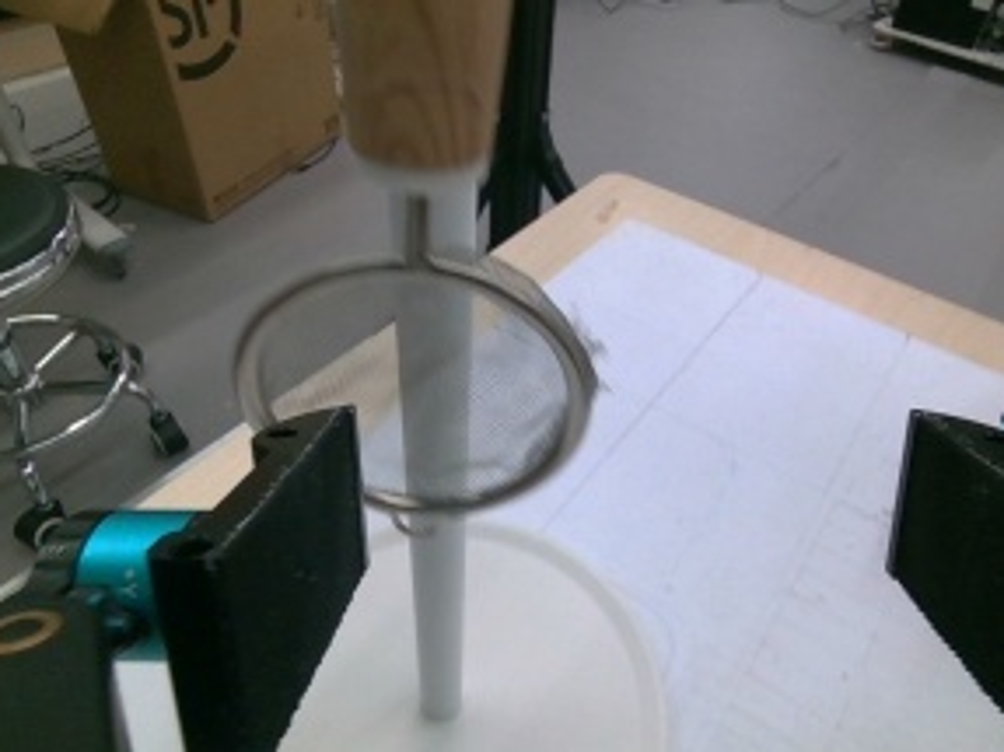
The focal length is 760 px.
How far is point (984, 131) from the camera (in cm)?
244.6
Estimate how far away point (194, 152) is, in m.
1.627
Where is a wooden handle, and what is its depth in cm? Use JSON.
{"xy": [418, 43], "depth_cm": 13.3}
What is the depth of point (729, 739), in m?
0.359
